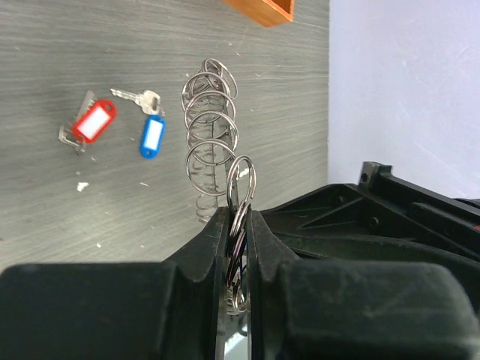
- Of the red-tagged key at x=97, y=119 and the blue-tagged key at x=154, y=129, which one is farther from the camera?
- the blue-tagged key
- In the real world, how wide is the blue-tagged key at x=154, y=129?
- 2.2 centimeters
